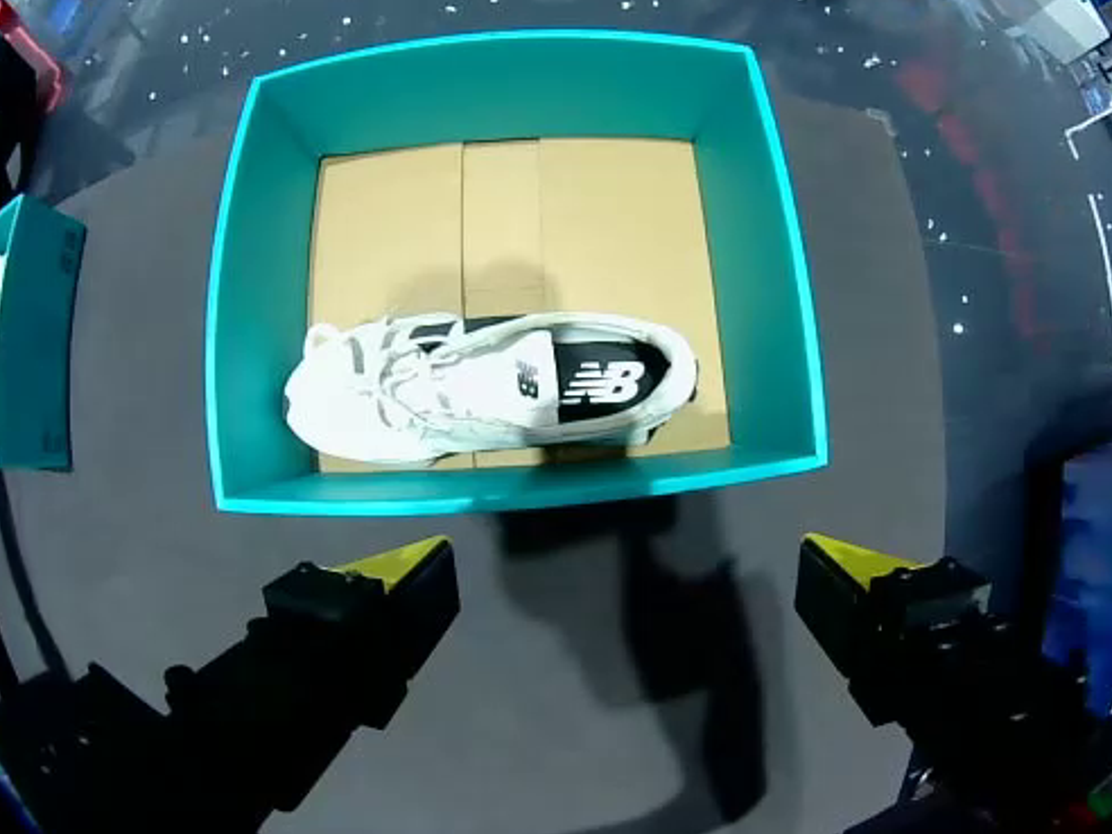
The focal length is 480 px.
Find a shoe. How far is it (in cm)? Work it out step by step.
Location: (414, 389)
Edge pixels: (490, 323), (492, 449)
Span in the image = √((492 - 490)² + (449 - 323)²) = 126 px
Actual span ≈ 7.5 cm
Distance = focal length × actual span / span in the image = 480 × 7.5 / 126 = 28.6 cm
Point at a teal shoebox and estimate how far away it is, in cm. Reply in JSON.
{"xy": [523, 84], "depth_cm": 30.8}
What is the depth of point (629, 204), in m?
0.40
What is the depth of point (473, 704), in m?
0.34
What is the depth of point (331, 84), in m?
0.25
